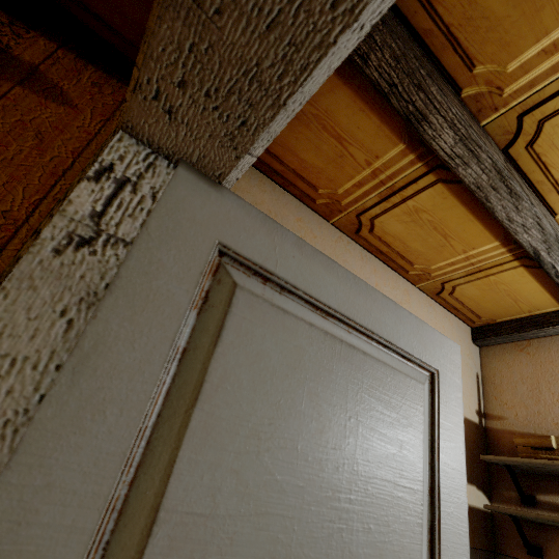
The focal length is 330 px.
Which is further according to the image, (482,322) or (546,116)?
(482,322)

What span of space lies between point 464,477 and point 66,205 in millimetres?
1240

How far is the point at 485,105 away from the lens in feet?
4.06

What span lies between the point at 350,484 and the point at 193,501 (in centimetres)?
36

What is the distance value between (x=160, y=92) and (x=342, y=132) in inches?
40.6

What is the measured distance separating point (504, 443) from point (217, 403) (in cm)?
238

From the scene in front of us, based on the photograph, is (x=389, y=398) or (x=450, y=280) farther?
(x=450, y=280)

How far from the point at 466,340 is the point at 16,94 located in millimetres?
2909

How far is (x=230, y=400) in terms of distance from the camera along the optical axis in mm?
635

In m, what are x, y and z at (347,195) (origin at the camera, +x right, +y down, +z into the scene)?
(0.37, -0.45, 1.77)

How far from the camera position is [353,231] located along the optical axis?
1.99 meters

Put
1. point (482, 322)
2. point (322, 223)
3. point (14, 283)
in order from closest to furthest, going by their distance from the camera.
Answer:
point (14, 283), point (322, 223), point (482, 322)

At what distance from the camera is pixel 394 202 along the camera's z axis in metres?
1.73

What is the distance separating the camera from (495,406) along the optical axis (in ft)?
7.47

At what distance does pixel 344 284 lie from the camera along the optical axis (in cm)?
93

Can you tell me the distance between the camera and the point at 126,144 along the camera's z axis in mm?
722

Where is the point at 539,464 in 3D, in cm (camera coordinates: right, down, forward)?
(138, 98, 165)

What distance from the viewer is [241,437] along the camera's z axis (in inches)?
24.5

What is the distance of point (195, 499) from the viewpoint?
0.55m

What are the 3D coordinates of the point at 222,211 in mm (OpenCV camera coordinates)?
(-127, -154, 768)

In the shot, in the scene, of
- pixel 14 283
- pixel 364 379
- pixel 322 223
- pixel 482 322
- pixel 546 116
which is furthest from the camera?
pixel 482 322

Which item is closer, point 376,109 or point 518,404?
point 376,109

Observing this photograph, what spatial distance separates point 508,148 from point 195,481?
1.62 m
